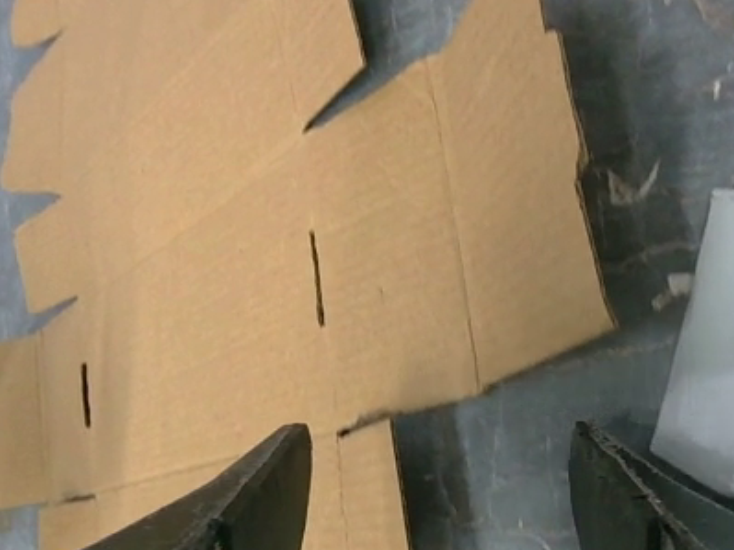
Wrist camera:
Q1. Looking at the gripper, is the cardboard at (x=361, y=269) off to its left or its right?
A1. The answer is left.

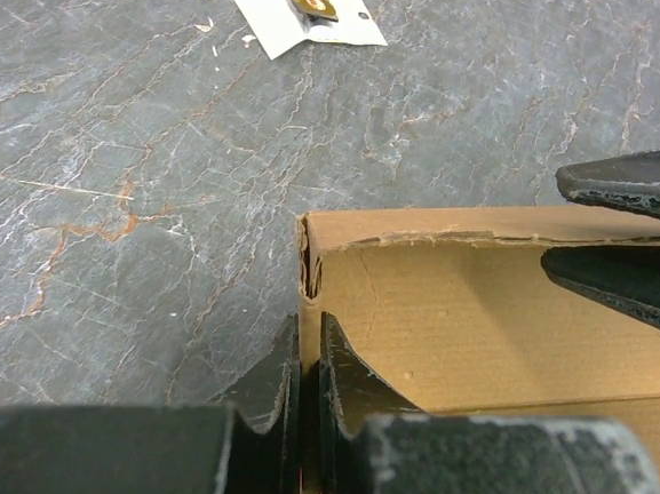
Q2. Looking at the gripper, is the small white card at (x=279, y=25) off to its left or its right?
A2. The answer is left.

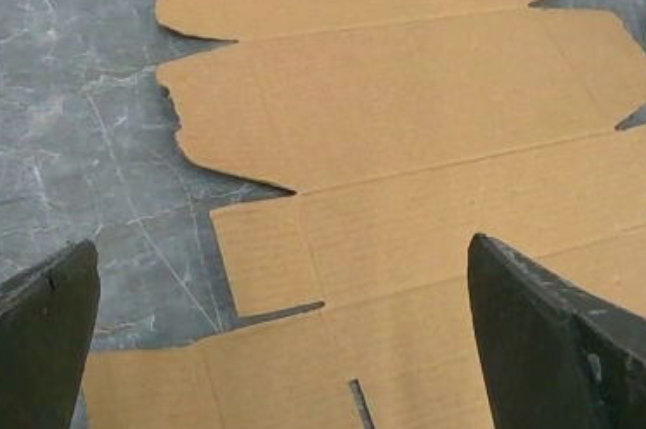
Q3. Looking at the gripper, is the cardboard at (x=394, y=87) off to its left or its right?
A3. The answer is right.

